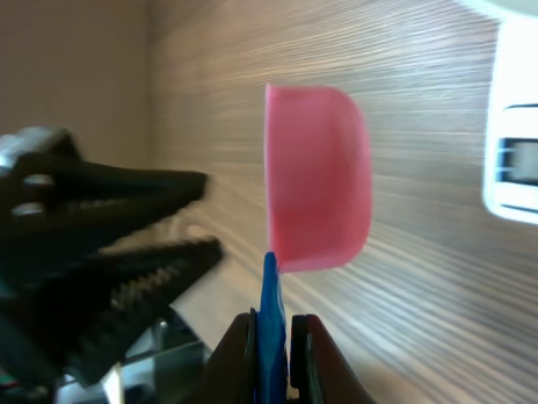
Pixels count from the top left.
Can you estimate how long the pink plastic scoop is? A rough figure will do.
Approx. 2 inches.
